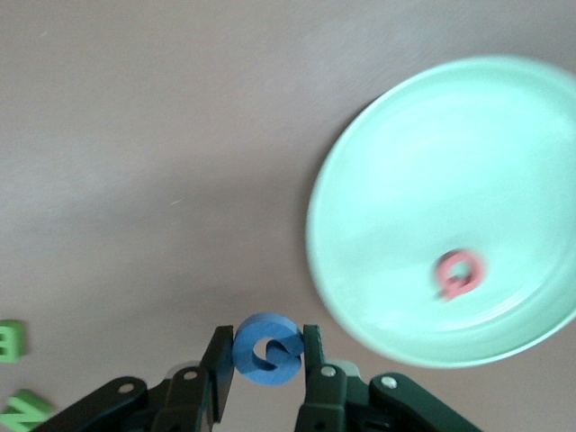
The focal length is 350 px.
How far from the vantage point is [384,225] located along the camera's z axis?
0.238m

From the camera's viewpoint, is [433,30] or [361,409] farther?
[433,30]

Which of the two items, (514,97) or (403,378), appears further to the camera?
(514,97)

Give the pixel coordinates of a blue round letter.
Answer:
[266,349]

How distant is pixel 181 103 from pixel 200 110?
13 mm

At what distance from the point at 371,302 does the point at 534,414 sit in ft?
0.577

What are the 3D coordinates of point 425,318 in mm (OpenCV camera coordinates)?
(97, 73, 250)

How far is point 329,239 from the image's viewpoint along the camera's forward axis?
0.228 metres

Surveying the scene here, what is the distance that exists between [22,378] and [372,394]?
30.1 cm

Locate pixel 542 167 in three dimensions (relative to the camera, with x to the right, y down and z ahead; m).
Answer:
(0.166, -0.033, 0.227)

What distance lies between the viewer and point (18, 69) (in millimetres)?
219

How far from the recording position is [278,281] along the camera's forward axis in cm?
25.2

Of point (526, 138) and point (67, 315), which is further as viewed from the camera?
point (67, 315)

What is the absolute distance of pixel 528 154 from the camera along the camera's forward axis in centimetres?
22.5

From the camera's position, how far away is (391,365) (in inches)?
10.58

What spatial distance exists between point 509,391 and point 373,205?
0.192 metres

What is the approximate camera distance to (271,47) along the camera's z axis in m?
0.216

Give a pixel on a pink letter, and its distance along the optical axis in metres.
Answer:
(459,273), 0.243 metres

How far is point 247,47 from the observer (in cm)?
21.6

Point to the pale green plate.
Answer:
[405, 224]
